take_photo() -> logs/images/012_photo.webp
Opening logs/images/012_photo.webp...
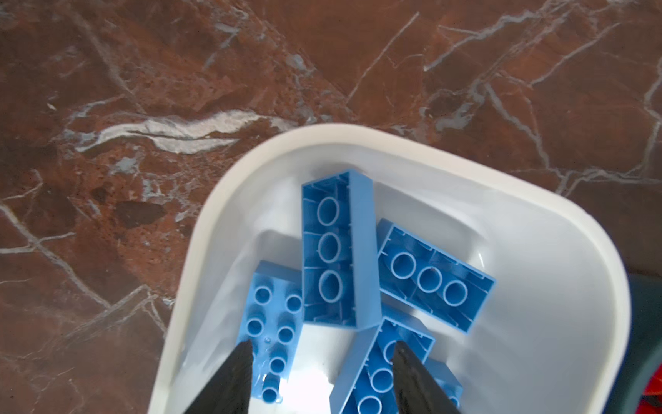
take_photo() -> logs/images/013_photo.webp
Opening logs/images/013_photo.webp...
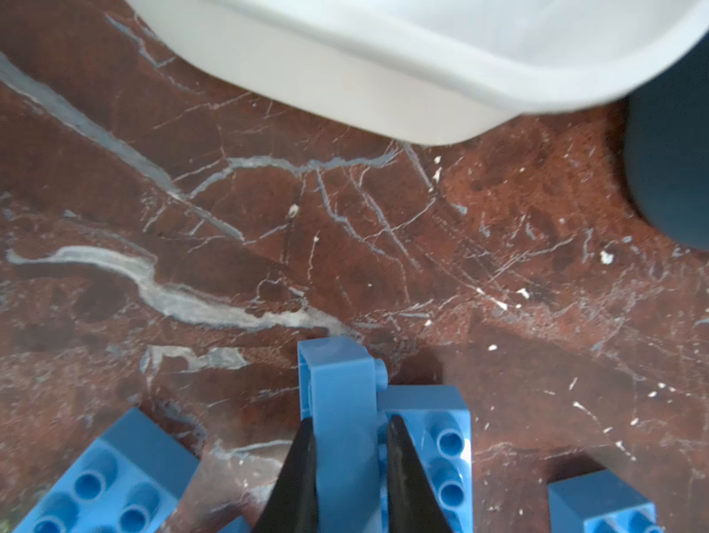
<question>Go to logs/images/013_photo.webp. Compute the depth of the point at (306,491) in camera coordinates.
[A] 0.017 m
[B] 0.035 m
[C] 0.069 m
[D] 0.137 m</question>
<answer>C</answer>
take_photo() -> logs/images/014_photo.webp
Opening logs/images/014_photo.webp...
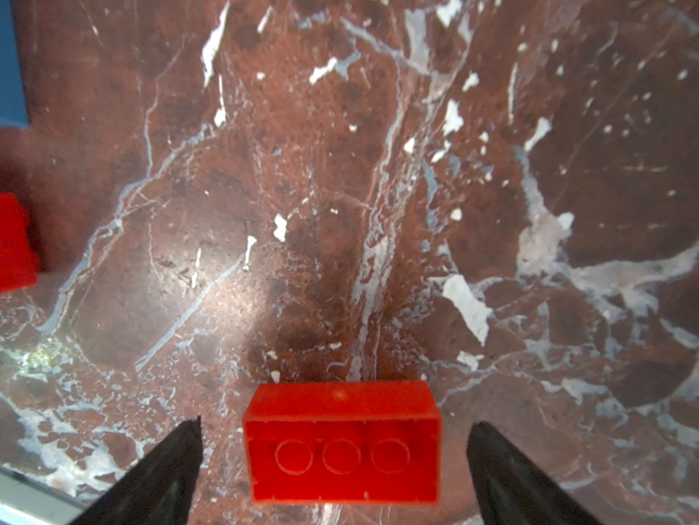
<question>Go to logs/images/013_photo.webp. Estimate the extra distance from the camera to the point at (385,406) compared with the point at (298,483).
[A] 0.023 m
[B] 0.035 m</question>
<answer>B</answer>
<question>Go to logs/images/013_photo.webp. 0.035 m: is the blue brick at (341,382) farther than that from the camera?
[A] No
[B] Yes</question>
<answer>B</answer>
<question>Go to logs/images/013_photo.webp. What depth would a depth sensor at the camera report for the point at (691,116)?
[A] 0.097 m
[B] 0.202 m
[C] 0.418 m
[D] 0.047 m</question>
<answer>A</answer>
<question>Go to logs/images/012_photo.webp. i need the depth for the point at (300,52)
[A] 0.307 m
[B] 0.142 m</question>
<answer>B</answer>
